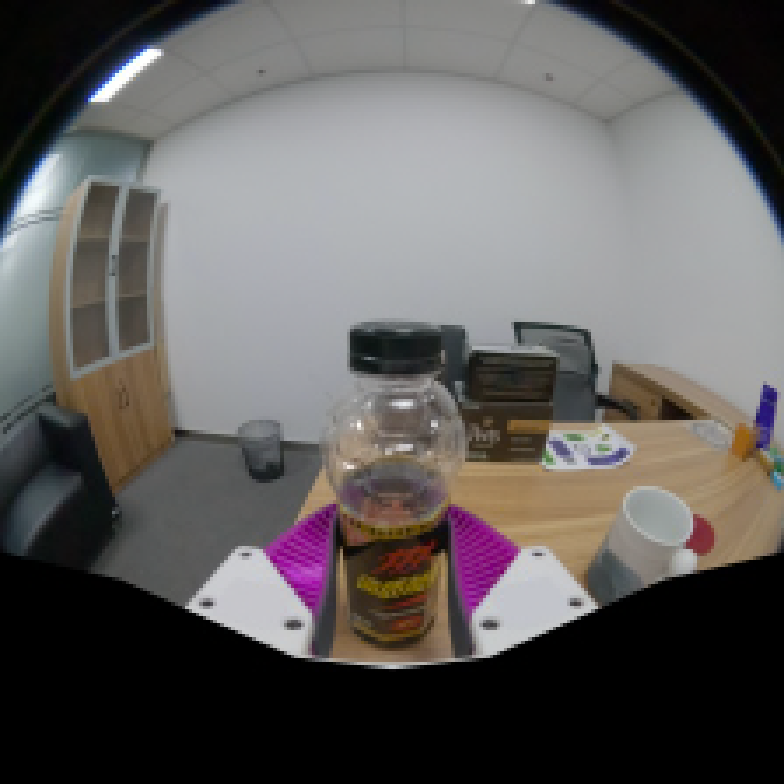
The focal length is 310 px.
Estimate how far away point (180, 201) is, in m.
1.385
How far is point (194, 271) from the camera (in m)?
1.558
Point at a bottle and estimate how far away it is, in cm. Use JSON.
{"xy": [393, 449], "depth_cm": 9.8}
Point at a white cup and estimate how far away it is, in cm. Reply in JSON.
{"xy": [614, 568], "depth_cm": 17.4}
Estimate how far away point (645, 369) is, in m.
1.133
